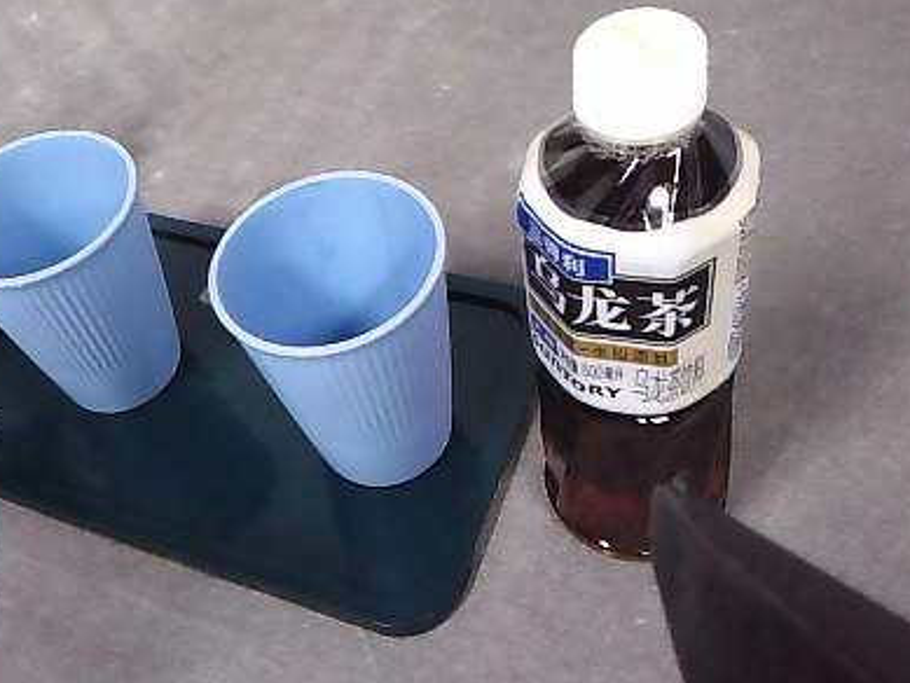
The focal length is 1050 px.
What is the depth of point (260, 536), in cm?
41.0
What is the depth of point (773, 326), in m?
0.426
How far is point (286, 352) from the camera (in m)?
0.337
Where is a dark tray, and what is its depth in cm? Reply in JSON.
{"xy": [204, 478], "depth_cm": 43.3}
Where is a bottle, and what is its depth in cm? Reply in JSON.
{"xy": [642, 185], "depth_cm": 25.6}
